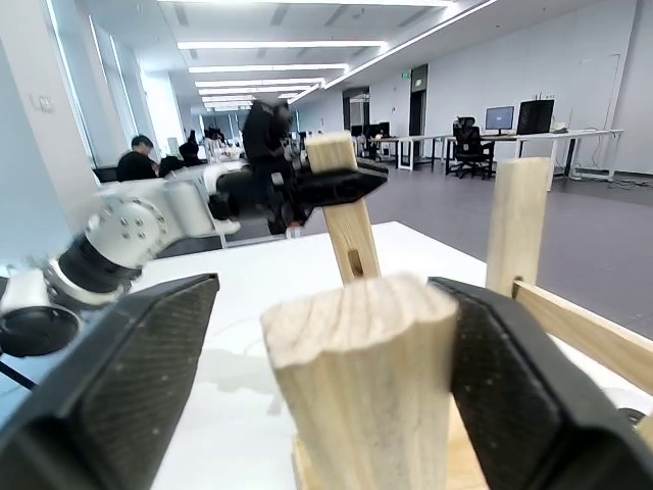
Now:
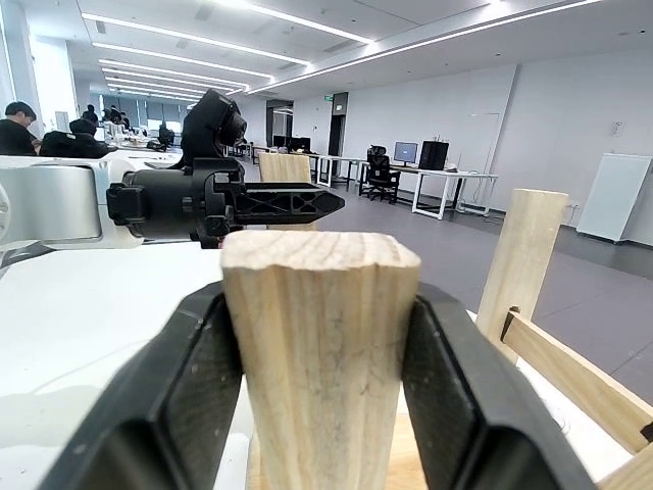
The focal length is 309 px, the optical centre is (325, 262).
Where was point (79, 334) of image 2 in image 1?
hidden
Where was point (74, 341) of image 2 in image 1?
hidden
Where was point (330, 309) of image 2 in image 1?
moved
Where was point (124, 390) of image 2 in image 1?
on the gripper
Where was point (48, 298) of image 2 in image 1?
hidden
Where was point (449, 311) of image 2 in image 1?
on the gripper
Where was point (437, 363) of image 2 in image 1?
on the gripper
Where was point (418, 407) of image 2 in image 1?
on the gripper
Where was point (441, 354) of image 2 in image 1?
on the gripper
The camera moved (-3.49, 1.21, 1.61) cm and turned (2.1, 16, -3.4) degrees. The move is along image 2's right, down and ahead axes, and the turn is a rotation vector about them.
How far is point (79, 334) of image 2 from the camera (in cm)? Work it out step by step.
Match in image 1: hidden, so can't triangulate
Depth: about 36.1 cm
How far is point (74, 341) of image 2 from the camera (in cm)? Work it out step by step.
Match in image 1: hidden, so can't triangulate
Depth: about 34.8 cm
